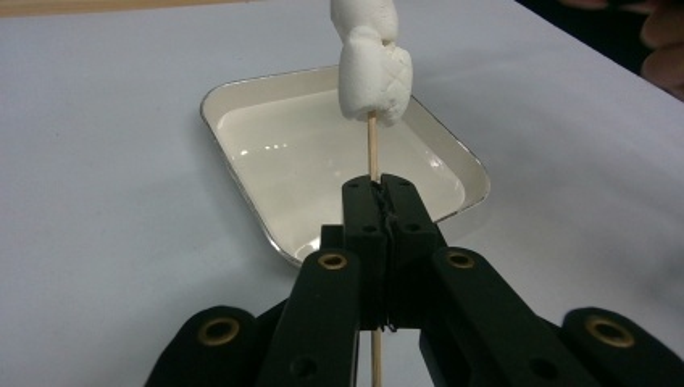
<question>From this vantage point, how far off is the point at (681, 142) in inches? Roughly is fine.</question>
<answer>The distance from the camera to the point at (681, 142) is 14 inches.</answer>
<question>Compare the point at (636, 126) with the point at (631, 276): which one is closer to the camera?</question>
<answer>When the point at (636, 126) and the point at (631, 276) are compared by distance to the camera, the closer is the point at (631, 276).</answer>
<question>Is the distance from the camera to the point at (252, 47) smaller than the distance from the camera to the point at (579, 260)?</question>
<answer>no</answer>
